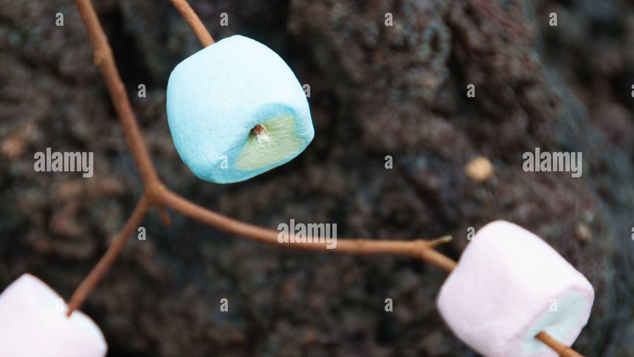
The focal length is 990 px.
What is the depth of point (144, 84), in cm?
23.1
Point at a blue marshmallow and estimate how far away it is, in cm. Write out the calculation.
Position in the image: (236, 110)
Edge pixels: (171, 74), (304, 148)
Size in the image = sqrt((304 - 171)^2 + (148 - 74)^2) = 152 px
Actual size ≈ 2.7 cm
Distance from the camera = focal length * actual size / size in the image = 990 * 2.7 / 152 = 17.6 cm
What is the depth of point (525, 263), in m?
0.186
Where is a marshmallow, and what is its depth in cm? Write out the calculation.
Position in the image: (514, 297)
Edge pixels: (459, 260), (575, 339)
Size in the image = sqrt((575 - 459)^2 + (339 - 260)^2) = 140 px
Actual size ≈ 2.7 cm
Distance from the camera = focal length * actual size / size in the image = 990 * 2.7 / 140 = 19.1 cm
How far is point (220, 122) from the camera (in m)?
0.174
